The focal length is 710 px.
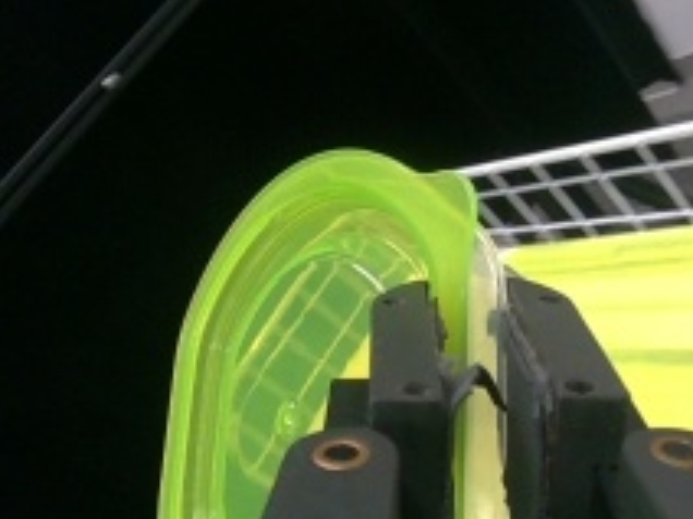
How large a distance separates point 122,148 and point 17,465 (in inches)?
19.61

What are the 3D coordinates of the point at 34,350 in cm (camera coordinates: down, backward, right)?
(13.6, -107.4, -45.4)

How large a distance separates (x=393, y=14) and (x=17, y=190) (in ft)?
2.470

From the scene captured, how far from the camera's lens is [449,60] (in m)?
1.411

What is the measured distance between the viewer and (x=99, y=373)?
3.674ft

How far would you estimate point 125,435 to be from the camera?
44.71 inches

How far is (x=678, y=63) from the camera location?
1775 millimetres

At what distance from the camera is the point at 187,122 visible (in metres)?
1.198

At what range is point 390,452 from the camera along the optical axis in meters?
0.072

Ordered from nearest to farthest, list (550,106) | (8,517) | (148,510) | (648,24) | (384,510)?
(384,510) < (8,517) < (148,510) < (550,106) < (648,24)

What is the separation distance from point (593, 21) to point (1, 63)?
0.959 m

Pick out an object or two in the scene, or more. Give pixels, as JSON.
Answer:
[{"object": "round lime-green translucent plastic bowl", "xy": [302, 399]}]

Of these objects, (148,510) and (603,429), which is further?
(148,510)

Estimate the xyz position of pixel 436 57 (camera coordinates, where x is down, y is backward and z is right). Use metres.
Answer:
(-0.396, -1.409, 0.180)

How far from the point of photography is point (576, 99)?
1.388 meters

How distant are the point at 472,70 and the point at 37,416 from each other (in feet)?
3.302

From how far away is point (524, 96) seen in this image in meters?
1.456

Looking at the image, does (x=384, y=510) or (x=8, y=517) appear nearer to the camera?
(x=384, y=510)
